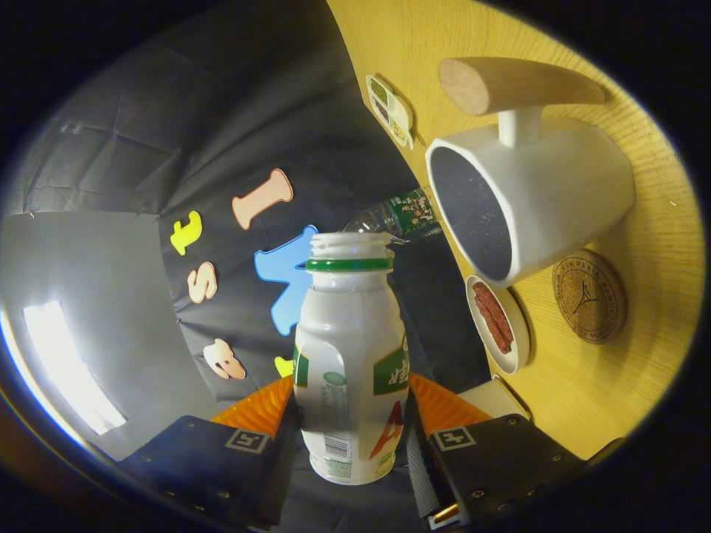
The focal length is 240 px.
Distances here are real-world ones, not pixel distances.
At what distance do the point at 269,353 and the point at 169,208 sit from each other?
1.00 meters

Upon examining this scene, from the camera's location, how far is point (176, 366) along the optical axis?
104.4 cm

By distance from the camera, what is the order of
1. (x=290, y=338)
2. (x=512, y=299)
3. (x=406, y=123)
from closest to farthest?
1. (x=512, y=299)
2. (x=406, y=123)
3. (x=290, y=338)

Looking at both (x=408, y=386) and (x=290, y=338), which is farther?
(x=290, y=338)

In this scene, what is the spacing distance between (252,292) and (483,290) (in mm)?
818

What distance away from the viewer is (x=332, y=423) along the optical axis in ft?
0.30

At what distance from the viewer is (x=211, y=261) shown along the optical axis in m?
0.94

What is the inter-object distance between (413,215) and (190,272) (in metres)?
1.10

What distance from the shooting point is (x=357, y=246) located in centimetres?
9.9

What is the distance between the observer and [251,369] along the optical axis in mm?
885

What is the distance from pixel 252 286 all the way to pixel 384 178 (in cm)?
66.4

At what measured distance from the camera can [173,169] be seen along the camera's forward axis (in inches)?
31.98

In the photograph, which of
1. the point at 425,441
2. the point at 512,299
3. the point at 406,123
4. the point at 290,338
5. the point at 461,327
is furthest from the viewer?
the point at 290,338

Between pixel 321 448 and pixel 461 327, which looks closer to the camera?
pixel 321 448

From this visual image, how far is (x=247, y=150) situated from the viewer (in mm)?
826

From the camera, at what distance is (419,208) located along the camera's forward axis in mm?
310

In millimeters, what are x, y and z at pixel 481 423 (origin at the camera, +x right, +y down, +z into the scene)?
(48, 67, 63)

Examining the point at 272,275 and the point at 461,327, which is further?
the point at 272,275

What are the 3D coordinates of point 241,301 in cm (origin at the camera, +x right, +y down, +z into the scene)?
(-46.2, 15.9, 89.6)

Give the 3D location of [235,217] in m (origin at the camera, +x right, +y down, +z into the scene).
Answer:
(-0.491, -0.237, 0.897)

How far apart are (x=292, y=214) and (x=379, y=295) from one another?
806 millimetres

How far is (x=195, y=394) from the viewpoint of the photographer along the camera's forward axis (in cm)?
103.1

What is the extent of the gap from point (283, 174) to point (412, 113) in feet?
2.19
